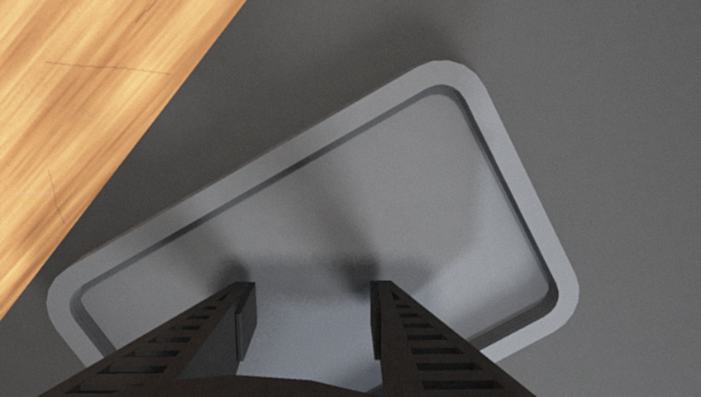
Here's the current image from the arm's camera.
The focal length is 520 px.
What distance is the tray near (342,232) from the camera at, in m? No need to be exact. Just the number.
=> 0.16
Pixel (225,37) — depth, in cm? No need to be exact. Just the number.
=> 15
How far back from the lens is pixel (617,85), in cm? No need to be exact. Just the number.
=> 16
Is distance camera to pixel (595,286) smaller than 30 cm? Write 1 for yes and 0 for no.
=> 1
